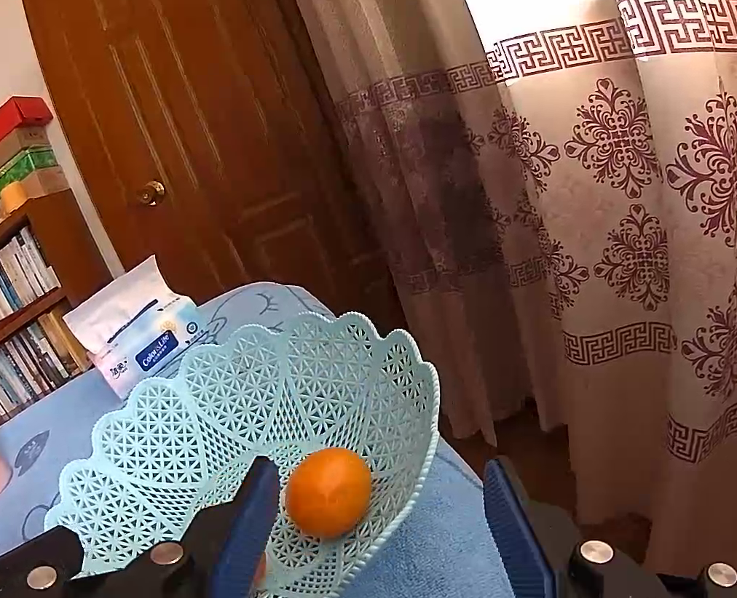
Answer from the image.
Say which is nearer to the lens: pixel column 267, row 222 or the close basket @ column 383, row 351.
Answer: close basket @ column 383, row 351
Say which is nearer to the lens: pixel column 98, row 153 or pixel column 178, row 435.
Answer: pixel column 178, row 435
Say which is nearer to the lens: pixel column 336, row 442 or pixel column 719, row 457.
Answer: pixel column 336, row 442
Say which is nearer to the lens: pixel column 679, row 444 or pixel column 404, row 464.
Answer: pixel column 404, row 464
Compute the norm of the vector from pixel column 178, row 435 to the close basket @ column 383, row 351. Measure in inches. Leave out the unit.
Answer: 5.7
